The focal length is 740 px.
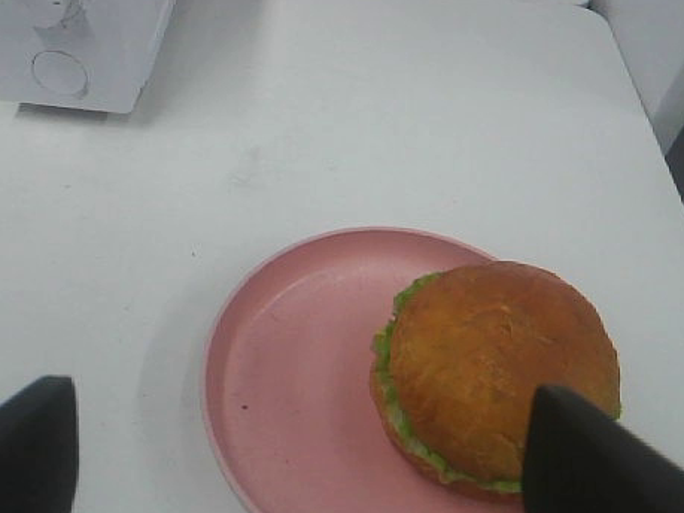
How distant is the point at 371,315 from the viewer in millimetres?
432

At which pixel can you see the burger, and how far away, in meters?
[495, 363], 0.310 meters

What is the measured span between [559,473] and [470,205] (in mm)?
410

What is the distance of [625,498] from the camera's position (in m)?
0.088

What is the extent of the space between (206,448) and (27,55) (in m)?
0.282

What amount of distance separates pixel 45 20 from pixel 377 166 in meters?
0.232

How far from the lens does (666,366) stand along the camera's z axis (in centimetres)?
43.7

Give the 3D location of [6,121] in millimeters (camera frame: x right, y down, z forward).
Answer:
(-235, -94, 513)

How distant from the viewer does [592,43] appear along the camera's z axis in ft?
2.123

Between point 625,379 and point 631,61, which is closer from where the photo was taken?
point 625,379

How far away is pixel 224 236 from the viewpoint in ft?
1.524

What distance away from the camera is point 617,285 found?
473mm

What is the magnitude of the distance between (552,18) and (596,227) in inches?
9.89

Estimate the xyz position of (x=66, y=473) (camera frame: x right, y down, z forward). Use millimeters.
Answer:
(-40, 31, 107)

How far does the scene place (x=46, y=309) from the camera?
16.39 inches

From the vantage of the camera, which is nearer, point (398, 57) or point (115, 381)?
point (115, 381)

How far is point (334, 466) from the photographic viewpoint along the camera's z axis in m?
0.370

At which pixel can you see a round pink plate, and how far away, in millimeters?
[295, 403], 390 millimeters

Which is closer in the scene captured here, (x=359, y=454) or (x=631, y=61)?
(x=359, y=454)
